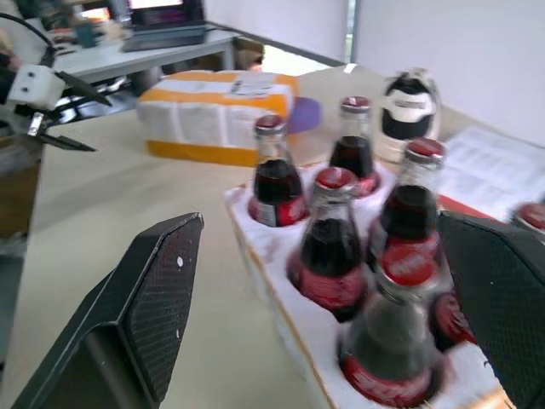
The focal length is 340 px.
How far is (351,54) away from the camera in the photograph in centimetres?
99.8

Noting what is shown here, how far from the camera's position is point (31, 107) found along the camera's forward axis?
38.1 centimetres

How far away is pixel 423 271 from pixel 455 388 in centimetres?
8.6

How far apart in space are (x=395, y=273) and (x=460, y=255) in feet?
0.24

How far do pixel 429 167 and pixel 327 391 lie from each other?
164 mm

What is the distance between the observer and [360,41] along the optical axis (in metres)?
0.94

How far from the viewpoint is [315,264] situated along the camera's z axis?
242 mm

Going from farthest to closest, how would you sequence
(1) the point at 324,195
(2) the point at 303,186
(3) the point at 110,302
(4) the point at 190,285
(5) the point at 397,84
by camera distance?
(5) the point at 397,84 → (2) the point at 303,186 → (1) the point at 324,195 → (4) the point at 190,285 → (3) the point at 110,302

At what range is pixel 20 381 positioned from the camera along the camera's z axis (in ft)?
1.02

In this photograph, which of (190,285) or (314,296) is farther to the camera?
(314,296)

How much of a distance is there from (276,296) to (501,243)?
0.20 meters

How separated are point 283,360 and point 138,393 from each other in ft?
0.87

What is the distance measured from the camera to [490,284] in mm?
75

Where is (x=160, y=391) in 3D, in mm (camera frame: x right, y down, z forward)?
(-22, 38, 67)

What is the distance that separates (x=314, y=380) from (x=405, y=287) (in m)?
0.11

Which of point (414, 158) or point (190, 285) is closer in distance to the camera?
point (190, 285)

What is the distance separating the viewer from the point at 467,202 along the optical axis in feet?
1.36

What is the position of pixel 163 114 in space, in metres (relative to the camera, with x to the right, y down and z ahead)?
(-0.174, -0.145, 0.542)

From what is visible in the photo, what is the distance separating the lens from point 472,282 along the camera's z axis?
0.269 feet

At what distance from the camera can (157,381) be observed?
6.6cm

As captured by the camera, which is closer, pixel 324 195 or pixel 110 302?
pixel 110 302

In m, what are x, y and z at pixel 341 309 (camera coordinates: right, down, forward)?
(0.055, 0.081, 0.257)

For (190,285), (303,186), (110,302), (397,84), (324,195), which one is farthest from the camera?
(397,84)
